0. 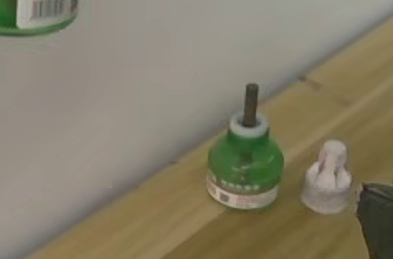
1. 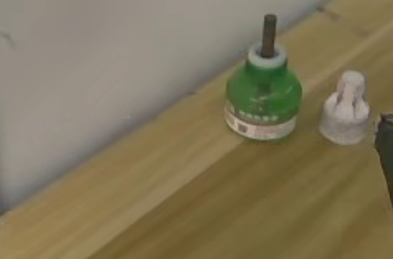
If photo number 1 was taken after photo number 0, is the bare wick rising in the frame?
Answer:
yes
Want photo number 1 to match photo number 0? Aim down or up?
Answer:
up
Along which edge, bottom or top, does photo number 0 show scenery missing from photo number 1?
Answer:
top
